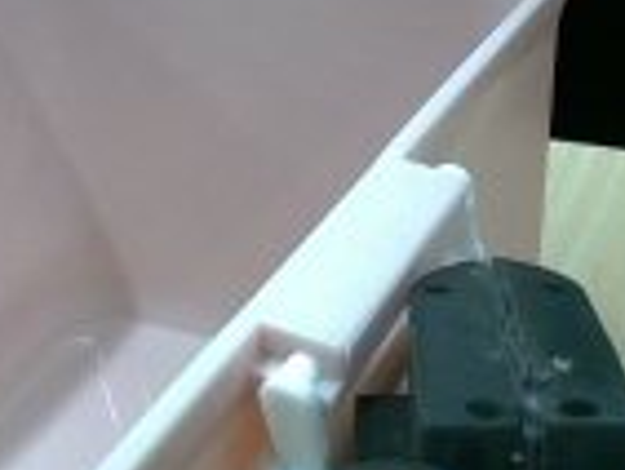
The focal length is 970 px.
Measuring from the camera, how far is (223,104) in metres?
0.240

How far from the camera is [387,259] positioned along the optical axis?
8.6 centimetres

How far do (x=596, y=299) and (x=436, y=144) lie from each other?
195 mm

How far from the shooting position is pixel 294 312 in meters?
0.079

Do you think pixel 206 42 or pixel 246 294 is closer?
pixel 206 42

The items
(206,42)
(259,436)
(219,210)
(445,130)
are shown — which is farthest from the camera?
(219,210)

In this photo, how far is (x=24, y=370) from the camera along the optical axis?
11.10 inches

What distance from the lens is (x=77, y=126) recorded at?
0.267 m

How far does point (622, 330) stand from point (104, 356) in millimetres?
152

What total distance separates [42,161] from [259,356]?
0.209 metres

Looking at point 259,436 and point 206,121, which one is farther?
point 206,121

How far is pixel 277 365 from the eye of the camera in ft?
0.259

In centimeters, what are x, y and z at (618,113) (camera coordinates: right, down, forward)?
(28.1, -11.2, 86.3)

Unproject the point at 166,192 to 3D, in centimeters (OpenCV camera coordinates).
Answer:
(-3.9, -1.1, 26.7)

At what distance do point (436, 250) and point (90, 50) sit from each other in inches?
7.00

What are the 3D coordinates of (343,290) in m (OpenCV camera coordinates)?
(0.003, 0.005, 0.082)

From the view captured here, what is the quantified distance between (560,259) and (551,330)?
229mm

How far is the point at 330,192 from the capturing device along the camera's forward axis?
239 millimetres

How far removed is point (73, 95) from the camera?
10.30 inches

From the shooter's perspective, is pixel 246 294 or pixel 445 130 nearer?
pixel 445 130

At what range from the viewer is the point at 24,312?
282 mm

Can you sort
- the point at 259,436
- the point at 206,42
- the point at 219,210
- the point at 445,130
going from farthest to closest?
the point at 219,210 → the point at 206,42 → the point at 445,130 → the point at 259,436
